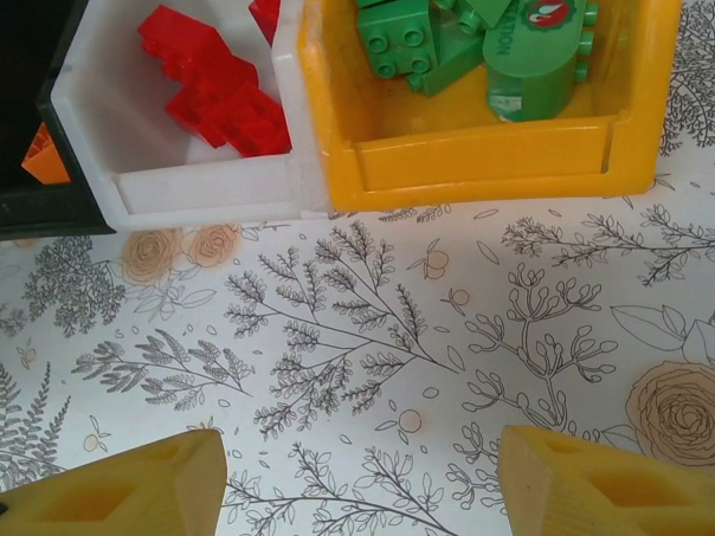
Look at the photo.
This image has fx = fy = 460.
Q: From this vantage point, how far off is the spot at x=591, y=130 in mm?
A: Approx. 159 mm.
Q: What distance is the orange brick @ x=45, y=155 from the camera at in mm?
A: Approx. 261 mm.
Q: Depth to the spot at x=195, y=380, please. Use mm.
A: Approx. 220 mm.
